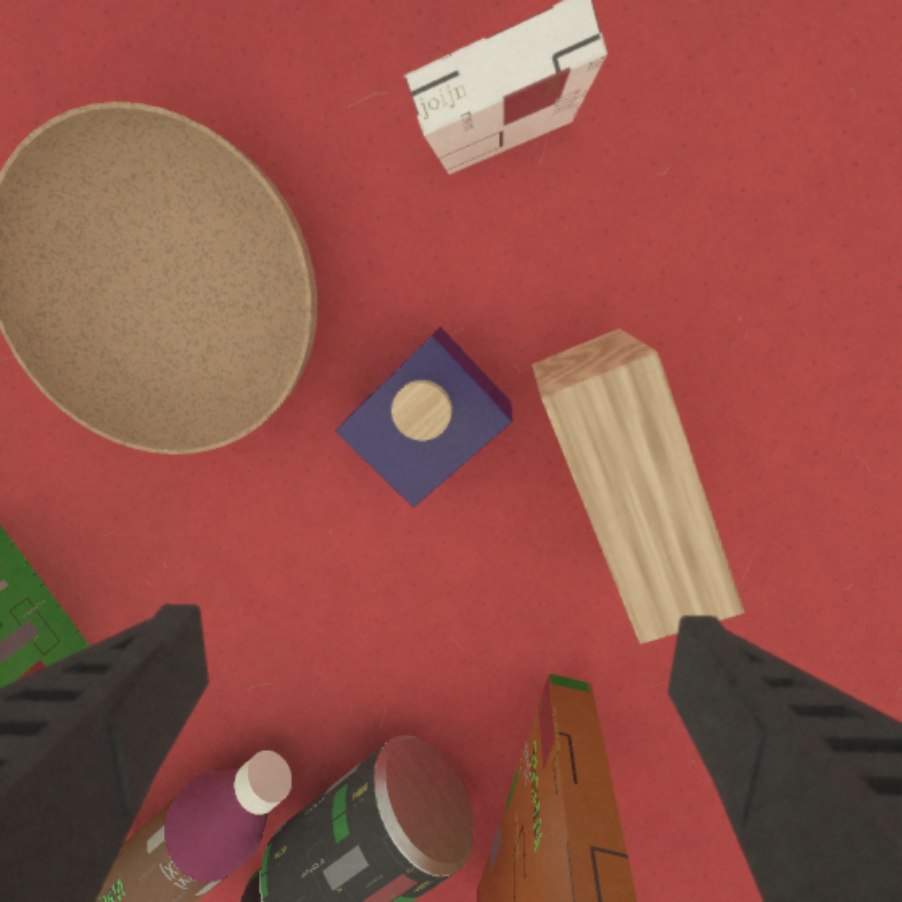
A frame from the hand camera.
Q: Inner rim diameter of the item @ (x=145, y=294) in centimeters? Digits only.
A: 14
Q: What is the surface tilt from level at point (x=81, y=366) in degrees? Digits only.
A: 52
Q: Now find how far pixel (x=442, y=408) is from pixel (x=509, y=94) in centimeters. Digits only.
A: 12
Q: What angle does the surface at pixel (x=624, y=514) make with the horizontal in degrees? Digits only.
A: 0
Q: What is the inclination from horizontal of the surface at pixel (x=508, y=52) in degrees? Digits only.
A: 0
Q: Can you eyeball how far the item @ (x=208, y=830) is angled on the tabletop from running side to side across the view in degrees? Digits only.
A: 47
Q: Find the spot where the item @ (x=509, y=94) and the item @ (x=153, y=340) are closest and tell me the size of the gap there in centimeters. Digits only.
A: 6
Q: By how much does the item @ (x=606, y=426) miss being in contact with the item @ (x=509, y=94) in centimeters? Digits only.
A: 9
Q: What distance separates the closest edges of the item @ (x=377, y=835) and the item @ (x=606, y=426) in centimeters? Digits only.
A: 16
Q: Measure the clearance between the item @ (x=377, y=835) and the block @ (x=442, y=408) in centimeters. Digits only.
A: 15
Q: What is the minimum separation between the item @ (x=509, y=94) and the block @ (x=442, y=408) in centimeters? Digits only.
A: 7
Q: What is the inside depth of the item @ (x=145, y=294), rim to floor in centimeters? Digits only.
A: 3
